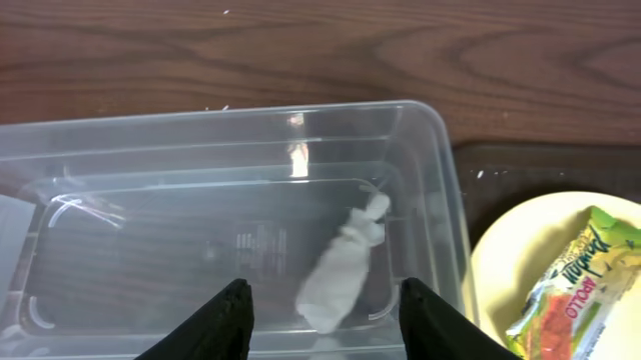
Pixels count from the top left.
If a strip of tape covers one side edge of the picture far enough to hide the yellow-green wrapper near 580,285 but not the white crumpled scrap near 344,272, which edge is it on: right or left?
right
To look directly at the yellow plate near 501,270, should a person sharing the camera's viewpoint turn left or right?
right
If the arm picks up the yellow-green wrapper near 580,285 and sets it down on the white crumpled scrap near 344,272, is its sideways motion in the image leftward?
yes
